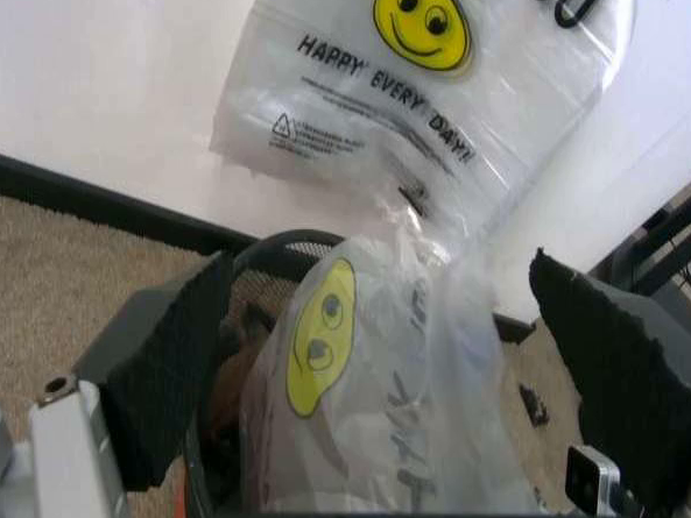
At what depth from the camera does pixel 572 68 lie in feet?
1.122

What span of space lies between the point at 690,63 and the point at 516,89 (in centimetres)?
27.2

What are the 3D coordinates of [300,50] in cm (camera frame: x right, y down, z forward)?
(-3.9, -13.7, 33.4)

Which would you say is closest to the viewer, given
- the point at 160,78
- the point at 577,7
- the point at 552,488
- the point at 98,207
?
the point at 577,7

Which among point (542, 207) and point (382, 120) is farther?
point (542, 207)

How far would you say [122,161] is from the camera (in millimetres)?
474

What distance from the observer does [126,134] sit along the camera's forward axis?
45.2 centimetres

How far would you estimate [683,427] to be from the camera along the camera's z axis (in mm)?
70

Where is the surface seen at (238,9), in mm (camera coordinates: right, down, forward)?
(-106, -186, 379)

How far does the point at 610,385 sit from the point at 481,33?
1.127 feet

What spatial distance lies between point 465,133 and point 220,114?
25.0cm

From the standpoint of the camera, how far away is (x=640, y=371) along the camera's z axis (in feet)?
0.262

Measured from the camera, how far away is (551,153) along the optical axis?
38.0cm

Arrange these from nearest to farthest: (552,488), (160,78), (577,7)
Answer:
1. (577,7)
2. (160,78)
3. (552,488)

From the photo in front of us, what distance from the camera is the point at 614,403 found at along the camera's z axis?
8.7 cm

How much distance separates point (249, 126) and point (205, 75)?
0.356ft

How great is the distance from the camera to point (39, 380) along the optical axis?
16.21 inches

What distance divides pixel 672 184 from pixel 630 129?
14.9 cm

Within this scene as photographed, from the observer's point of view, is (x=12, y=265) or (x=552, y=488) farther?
(x=552, y=488)

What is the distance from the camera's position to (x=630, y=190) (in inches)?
22.88

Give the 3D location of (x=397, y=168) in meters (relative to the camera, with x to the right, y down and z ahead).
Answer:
(0.064, -0.082, 0.457)

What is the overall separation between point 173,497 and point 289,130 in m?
0.325

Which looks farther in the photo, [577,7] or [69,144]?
[69,144]
